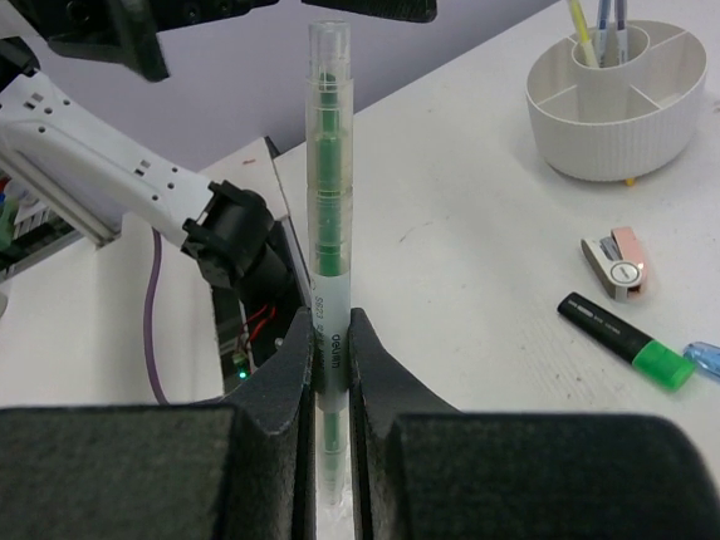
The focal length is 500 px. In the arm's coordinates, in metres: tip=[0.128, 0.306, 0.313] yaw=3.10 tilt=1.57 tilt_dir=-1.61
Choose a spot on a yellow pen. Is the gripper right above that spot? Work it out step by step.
Yellow pen: at (578, 19)
Spot straight below the gripper: (499, 512)
Error right in the image ≈ 0.166 m
Error up in the image ≈ 0.359 m
Image right, in the arm's axes = (cos(yaw), sin(yaw)) = (cos(3.10), sin(3.10)) = (-0.999, 0.042)
Image up, in the arm's axes = (-sin(yaw), cos(yaw)) = (-0.042, -0.999)
Move = error right * image right + error up * image up = 0.166 * (-0.999, 0.042) + 0.359 * (-0.042, -0.999) = (-0.181, -0.352) m
New position = tip + move = (0.128, 0.306) + (-0.181, -0.352) = (-0.053, -0.046) m
Distance to move = sqrt((-0.181)^2 + (-0.352)^2) = 0.396 m
Lined up (within 0.02 m)? 0.396 >= 0.02, so no
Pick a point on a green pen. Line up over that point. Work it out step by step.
Green pen: at (331, 189)
Spot straight below the gripper: (499, 512)
Error right in the image ≈ 0.022 m (as if seen from straight overhead; perspective puts the point's pixel left of the landing spot)
Error up in the image ≈ -0.009 m (as if seen from straight overhead; perspective puts the point's pixel above the landing spot)
Image right, in the arm's axes = (cos(yaw), sin(yaw)) = (cos(3.10), sin(3.10)) = (-0.999, 0.042)
Image up, in the arm's axes = (-sin(yaw), cos(yaw)) = (-0.042, -0.999)
Move = error right * image right + error up * image up = 0.022 * (-0.999, 0.042) + (-0.009) * (-0.042, -0.999) = (-0.022, 0.010) m
New position = tip + move = (0.128, 0.306) + (-0.022, 0.010) = (0.106, 0.316) m
Distance to move = sqrt((-0.022)^2 + 0.010^2) = 0.024 m
Lined up already (within 0.02 m)? 0.024 >= 0.02, so no
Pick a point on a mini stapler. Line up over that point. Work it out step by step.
Mini stapler: at (617, 264)
Spot straight below the gripper: (499, 512)
Error right in the image ≈ 0.136 m
Error up in the image ≈ 0.171 m
Image right, in the arm's axes = (cos(yaw), sin(yaw)) = (cos(3.10), sin(3.10)) = (-0.999, 0.042)
Image up, in the arm's axes = (-sin(yaw), cos(yaw)) = (-0.042, -0.999)
Move = error right * image right + error up * image up = 0.136 * (-0.999, 0.042) + 0.171 * (-0.042, -0.999) = (-0.143, -0.165) m
New position = tip + move = (0.128, 0.306) + (-0.143, -0.165) = (-0.015, 0.141) m
Distance to move = sqrt((-0.143)^2 + (-0.165)^2) = 0.218 m
Lined up already (within 0.02 m)? 0.218 >= 0.02, so no
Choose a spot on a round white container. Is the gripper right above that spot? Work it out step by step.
Round white container: at (607, 145)
Spot straight below the gripper: (499, 512)
Error right in the image ≈ 0.159 m
Error up in the image ≈ 0.266 m
Image right, in the arm's axes = (cos(yaw), sin(yaw)) = (cos(3.10), sin(3.10)) = (-0.999, 0.042)
Image up, in the arm's axes = (-sin(yaw), cos(yaw)) = (-0.042, -0.999)
Move = error right * image right + error up * image up = 0.159 * (-0.999, 0.042) + 0.266 * (-0.042, -0.999) = (-0.170, -0.259) m
New position = tip + move = (0.128, 0.306) + (-0.170, -0.259) = (-0.042, 0.047) m
Distance to move = sqrt((-0.170)^2 + (-0.259)^2) = 0.310 m
Lined up (within 0.02 m)? 0.310 >= 0.02, so no
